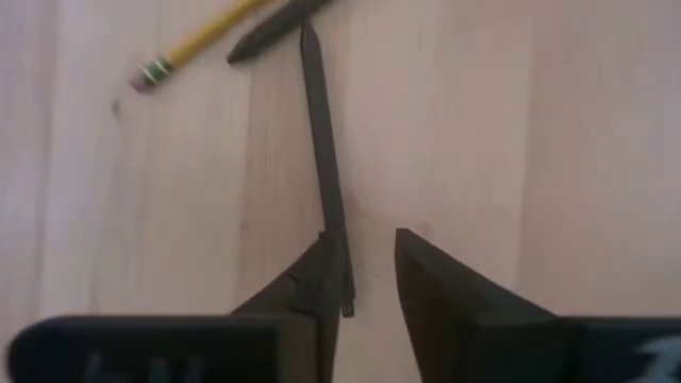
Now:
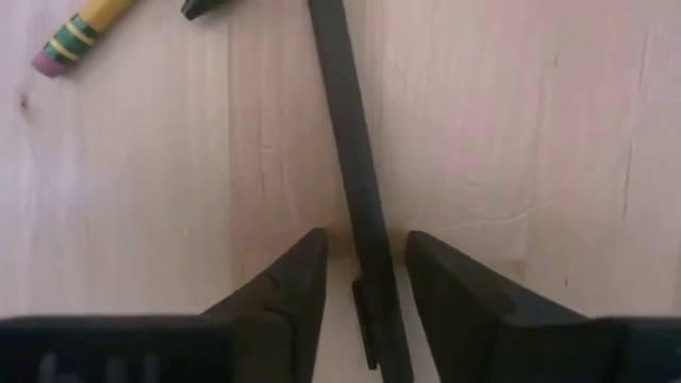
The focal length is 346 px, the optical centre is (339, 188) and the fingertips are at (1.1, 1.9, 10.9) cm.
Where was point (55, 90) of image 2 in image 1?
[139, 103]
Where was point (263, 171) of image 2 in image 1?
[266, 172]
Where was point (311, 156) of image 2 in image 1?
[298, 163]
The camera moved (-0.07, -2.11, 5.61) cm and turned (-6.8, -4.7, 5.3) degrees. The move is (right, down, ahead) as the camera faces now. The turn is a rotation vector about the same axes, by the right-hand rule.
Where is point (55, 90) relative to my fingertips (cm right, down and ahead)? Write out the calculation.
Same point in image 1: (139, 103)
Lens distortion: small
Corrected for the turn = (139, 103) rotated by (6.8, 4.7, -5.3) degrees = (161, 81)
Shift in x = 161 - 55 = 106 px
Pixels from centre = 161 - 339 = -178 px
Depth = (focal length * move right - pixels from centre * move ahead) / shift = (346 * (-0.07) - (-178) * 5.61) / 106 = (-24.22 - (-998.58)) / 106 = 974.36 / 106 = 9.2 cm
Right of the camera = (x - centre x) * depth / focal length = (55 - 339) * 9.2 / 346 = -7.6 cm
Down from the camera = (y - centre y) * depth / focal length = (90 - 188) * 9.2 / 346 = -2.6 cm
From the fingertips = (right, down, depth) - fingertips = (-7.6, -2.6, 9.2) - (1.1, 1.9, 10.9) = (-8.7, -4.5, -1.7) cm
Would closing now pinch that exact spot? no
